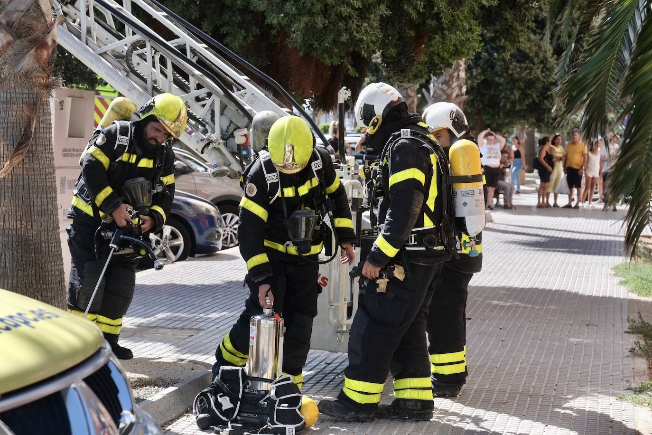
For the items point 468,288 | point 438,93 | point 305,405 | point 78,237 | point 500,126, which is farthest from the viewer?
point 500,126

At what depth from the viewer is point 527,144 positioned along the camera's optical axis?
38.7 metres

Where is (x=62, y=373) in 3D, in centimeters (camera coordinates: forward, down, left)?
(264, 53, 89)

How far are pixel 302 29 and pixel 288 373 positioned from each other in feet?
15.0

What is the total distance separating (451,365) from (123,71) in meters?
4.35

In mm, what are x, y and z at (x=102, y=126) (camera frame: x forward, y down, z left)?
(6195, -725, 1773)

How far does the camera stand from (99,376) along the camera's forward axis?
2838 mm

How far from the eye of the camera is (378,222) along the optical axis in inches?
210

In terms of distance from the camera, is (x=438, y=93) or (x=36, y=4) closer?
(x=36, y=4)

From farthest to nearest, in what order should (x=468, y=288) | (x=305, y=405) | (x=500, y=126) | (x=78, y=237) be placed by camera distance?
1. (x=500, y=126)
2. (x=468, y=288)
3. (x=78, y=237)
4. (x=305, y=405)

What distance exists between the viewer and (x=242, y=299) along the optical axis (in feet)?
30.0

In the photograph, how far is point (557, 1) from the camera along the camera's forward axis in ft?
31.0

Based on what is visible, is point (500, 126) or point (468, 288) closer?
point (468, 288)

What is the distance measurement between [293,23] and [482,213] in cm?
418

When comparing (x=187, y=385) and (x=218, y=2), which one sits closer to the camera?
(x=187, y=385)

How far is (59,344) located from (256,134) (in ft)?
9.67

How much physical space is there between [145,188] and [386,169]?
1.80m

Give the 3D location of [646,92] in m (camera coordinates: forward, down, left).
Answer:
(5.76, -0.92, -2.37)

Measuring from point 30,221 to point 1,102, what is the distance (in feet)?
2.61

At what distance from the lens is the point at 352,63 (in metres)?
9.68

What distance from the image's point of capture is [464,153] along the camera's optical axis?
5305mm

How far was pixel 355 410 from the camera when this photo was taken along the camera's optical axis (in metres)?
5.13

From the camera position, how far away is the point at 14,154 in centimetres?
502
